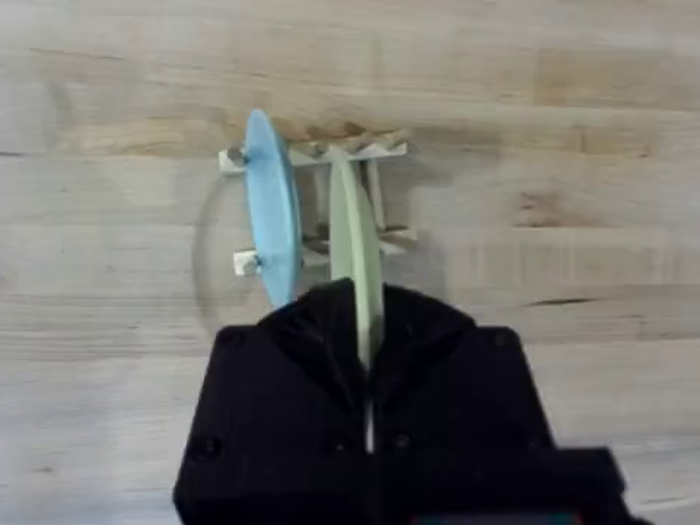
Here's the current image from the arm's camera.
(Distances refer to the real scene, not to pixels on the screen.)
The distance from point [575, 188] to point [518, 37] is 120 millimeters.
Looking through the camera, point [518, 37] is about 384 millimeters away.
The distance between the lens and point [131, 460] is 373 millimeters.
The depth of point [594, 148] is 402 millimeters.
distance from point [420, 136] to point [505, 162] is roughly 67 millimeters
